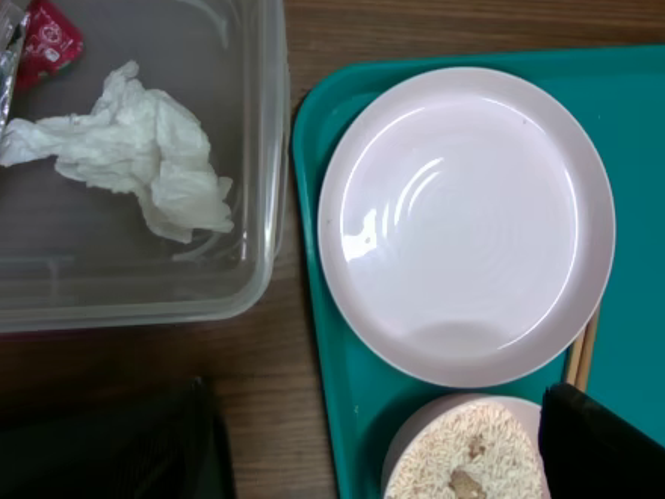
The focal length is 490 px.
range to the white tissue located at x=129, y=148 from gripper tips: 19 cm.
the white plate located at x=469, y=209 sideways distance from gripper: Right by 6 cm.
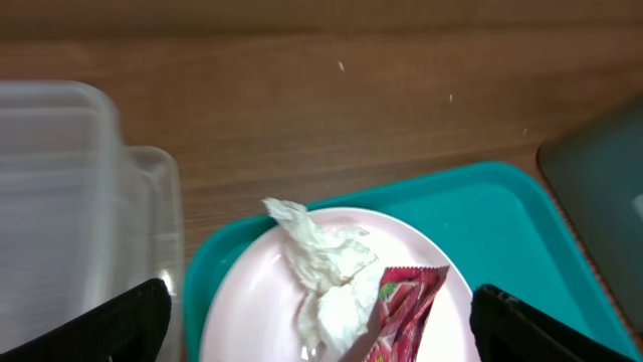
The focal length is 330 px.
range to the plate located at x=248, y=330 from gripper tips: 15 cm.
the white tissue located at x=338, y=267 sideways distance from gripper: Right by 1 cm.
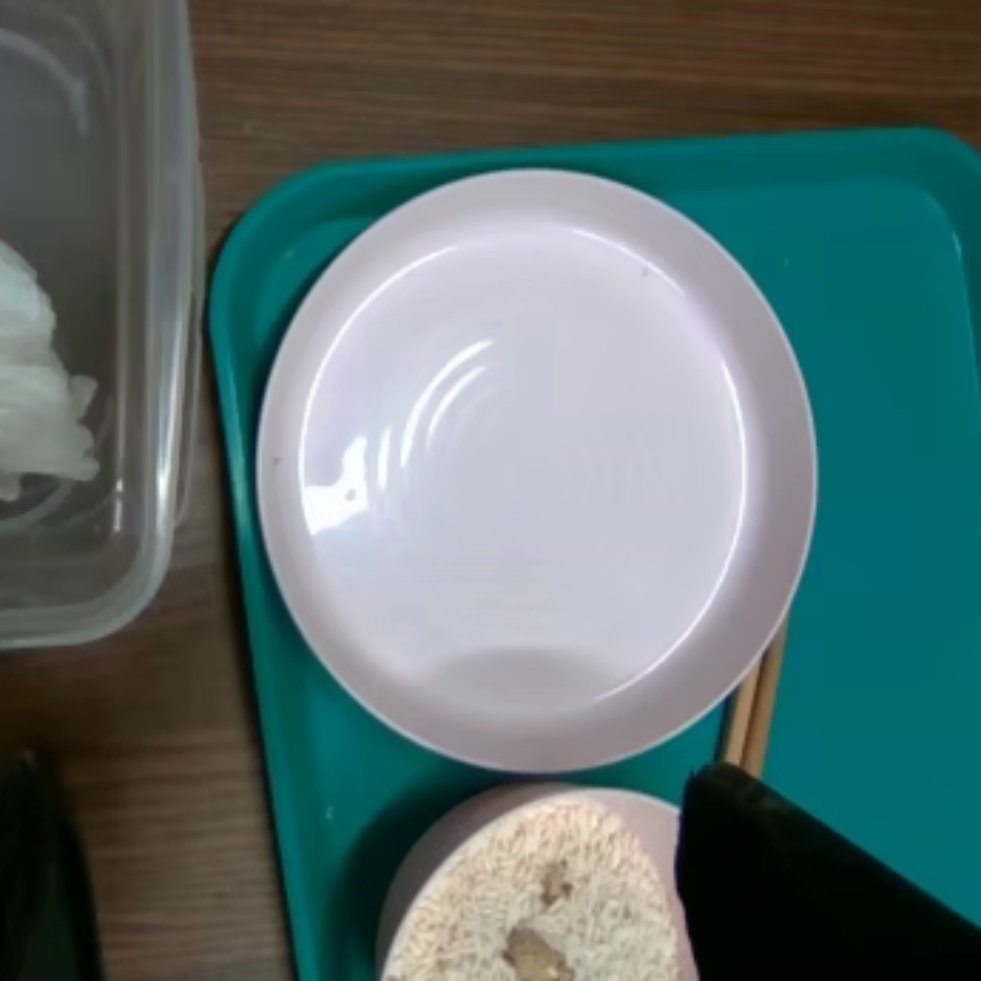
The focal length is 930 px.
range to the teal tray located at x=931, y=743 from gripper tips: 33 cm.
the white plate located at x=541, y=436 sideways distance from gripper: Right by 6 cm.
